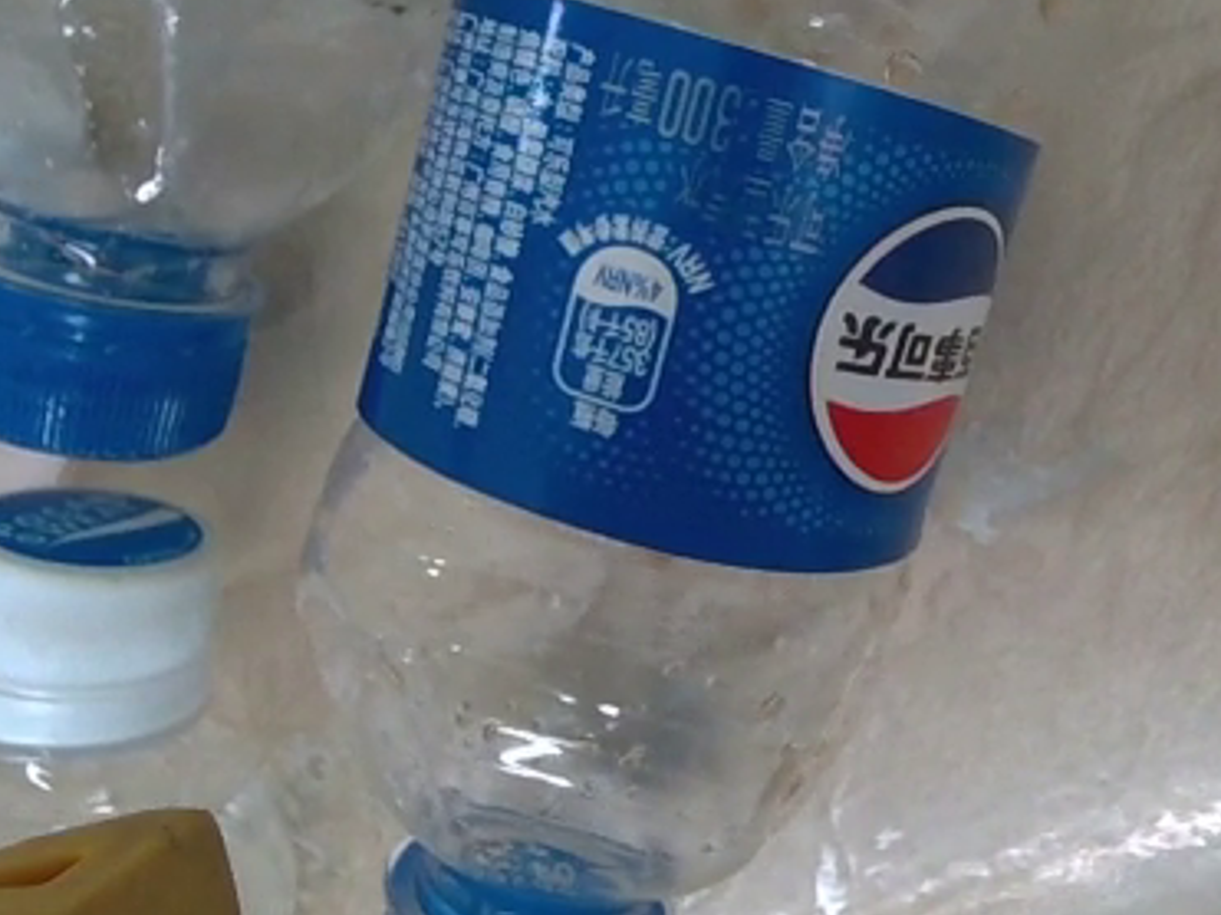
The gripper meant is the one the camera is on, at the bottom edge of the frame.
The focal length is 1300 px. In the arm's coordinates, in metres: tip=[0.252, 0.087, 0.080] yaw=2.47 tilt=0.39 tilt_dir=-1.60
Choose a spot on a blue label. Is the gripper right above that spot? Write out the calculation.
Blue label: pixel (696, 264)
Going straight down, the gripper lands at: (944, 596)
Offset right in the picture ≈ -0.011 m
Offset up in the picture ≈ 0.043 m
Picture right, in the arm's axes = (cos(yaw), sin(yaw)) = (cos(2.47), sin(2.47)) = (-0.783, 0.622)
Picture up, in the arm's axes = (-sin(yaw), cos(yaw)) = (-0.622, -0.783)
Move = offset right × picture right + offset up × picture up = -0.011 × (-0.783, 0.622) + 0.043 × (-0.622, -0.783) = (-0.018, -0.041) m
New position = tip + move = (0.252, 0.087) + (-0.018, -0.041) = (0.234, 0.046) m
Distance to move = √((-0.018)² + (-0.041)²) = 0.045 m
Lined up (within 0.02 m)? 0.045 ≥ 0.02, so no
